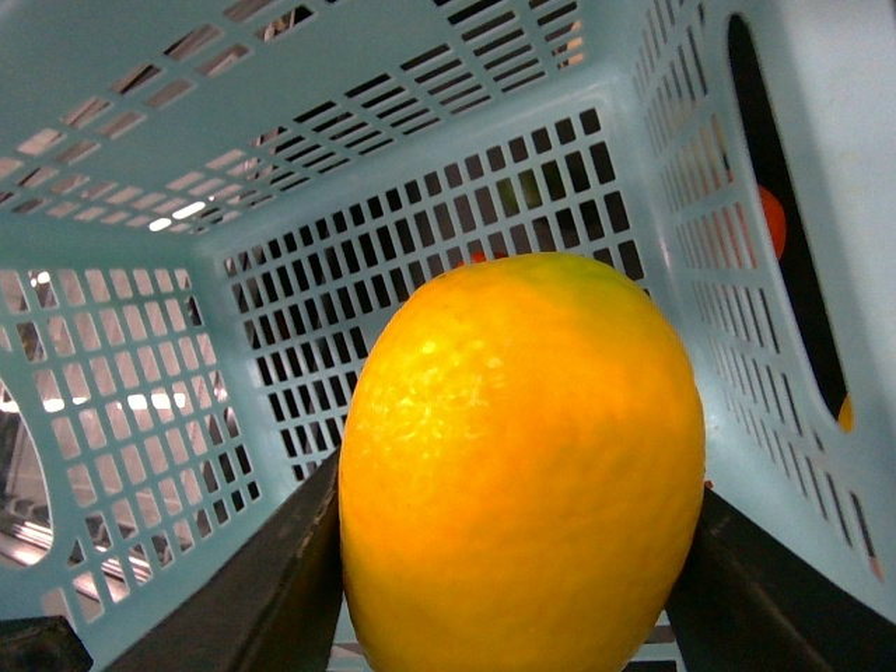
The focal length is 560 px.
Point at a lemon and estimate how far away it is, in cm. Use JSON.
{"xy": [521, 462], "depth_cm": 6.4}
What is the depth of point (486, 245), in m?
0.33
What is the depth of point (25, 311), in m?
0.27
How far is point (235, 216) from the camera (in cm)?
37.1
